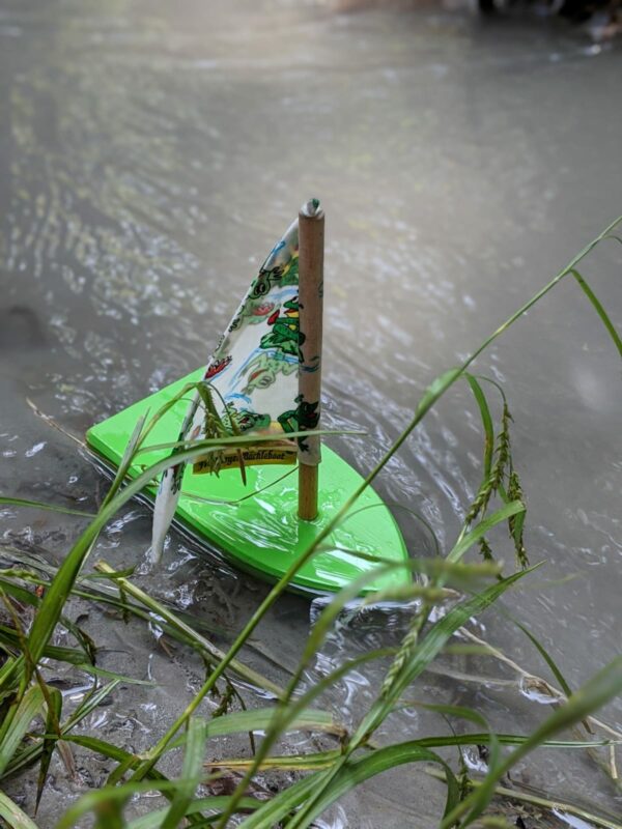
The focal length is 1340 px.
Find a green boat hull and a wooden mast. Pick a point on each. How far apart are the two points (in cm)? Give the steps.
Green boat hull: pixel (270, 510), depth ≈ 82.8 cm
Wooden mast: pixel (310, 351), depth ≈ 72.3 cm
Gap in the image plane ≈ 9.7 cm
Depth gap = 82.8 - 72.3 = 10.5 cm
Total distance = √(gap in the image plane² + depth gap²) = √(9.7² + 10.5²) = 14.3 cm
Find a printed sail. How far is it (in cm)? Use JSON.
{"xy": [251, 382], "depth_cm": 74.6}
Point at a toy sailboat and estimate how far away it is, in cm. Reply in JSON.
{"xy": [271, 410], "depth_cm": 76.1}
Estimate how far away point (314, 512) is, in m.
0.817
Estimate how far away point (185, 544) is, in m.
0.834
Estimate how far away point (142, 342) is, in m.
1.028
